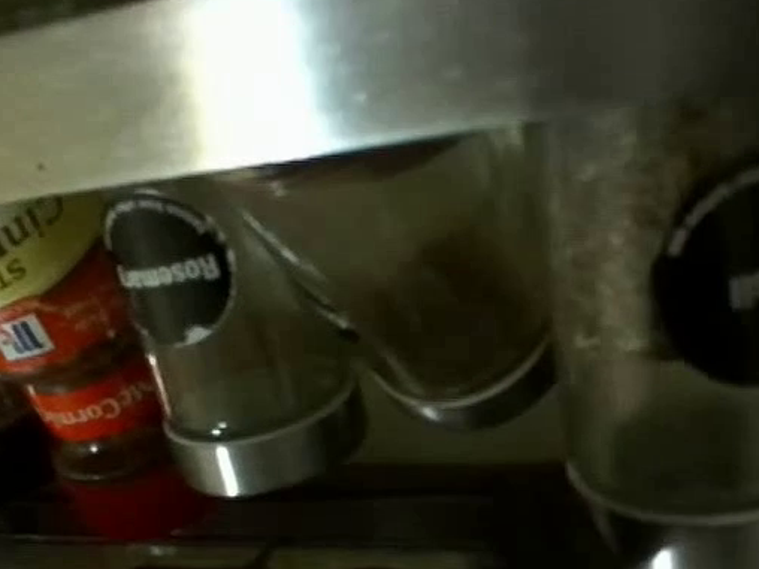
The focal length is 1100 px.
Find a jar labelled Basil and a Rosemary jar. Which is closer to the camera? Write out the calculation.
Jar labelled Basil: at (714, 311), depth ≈ 14.9 cm
Rosemary jar: at (251, 341), depth ≈ 21.4 cm
Compare the depths: 14.9 < 21.4
Answer: jar labelled Basil
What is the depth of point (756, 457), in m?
0.16
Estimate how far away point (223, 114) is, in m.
0.15
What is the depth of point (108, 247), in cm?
21.7
